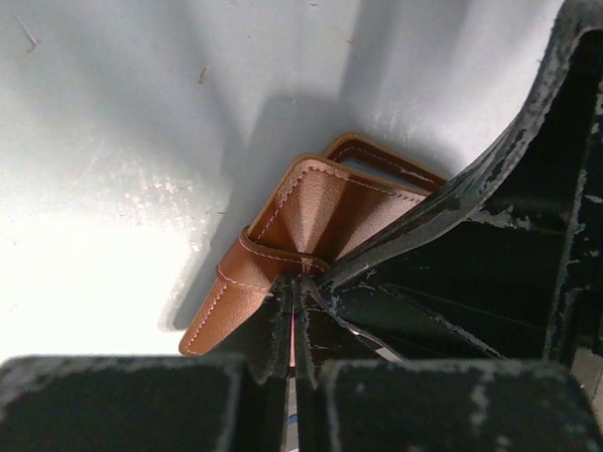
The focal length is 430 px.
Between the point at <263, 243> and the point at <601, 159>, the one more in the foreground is the point at <601, 159>.
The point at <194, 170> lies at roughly 122 mm from the camera.
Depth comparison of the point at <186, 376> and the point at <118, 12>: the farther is the point at <118, 12>.
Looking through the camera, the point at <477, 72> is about 133 mm away.
